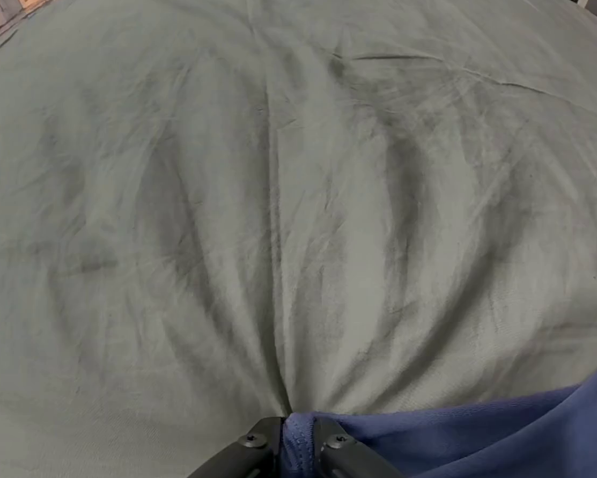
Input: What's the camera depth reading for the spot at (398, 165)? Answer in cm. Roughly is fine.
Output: 13 cm
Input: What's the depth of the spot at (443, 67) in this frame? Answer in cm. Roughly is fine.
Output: 17 cm
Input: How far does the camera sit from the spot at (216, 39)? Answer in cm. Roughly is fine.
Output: 18 cm
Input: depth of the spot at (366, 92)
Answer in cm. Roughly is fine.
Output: 15 cm
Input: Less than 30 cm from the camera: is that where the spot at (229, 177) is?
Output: yes
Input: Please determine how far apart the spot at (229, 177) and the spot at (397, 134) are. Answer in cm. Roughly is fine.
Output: 8 cm
